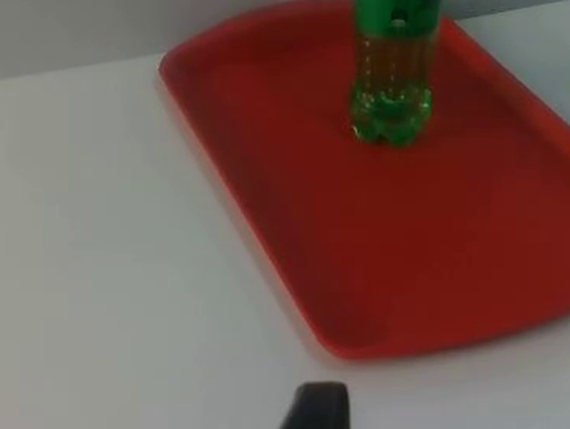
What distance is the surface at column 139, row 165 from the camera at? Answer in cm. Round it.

67

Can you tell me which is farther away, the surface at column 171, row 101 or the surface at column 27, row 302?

surface at column 171, row 101

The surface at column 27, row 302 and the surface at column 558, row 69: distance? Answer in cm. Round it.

46

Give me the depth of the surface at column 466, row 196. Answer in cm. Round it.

65

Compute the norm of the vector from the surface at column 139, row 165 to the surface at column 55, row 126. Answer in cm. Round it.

8

